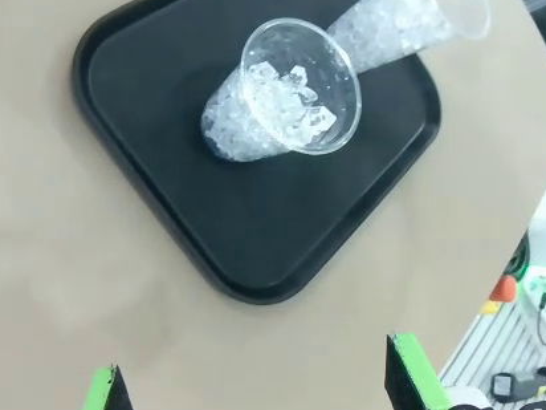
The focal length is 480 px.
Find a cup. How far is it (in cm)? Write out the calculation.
Location: (290, 96)
Opposite edges: (213, 94), (357, 81)
Size in pixels = sqrt((357 - 213)^2 + (94 - 81)^2) = 145 px
True size ≈ 10.4 cm
Depth = focal length * true size / size in pixels = 480 * 10.4 / 145 = 34.4 cm
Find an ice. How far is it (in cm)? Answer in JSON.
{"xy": [290, 122], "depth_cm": 31.7}
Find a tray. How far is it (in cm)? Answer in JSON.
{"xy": [261, 223], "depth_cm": 39.8}
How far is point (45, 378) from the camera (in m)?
0.310
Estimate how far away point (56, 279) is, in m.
0.320
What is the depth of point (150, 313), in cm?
35.1
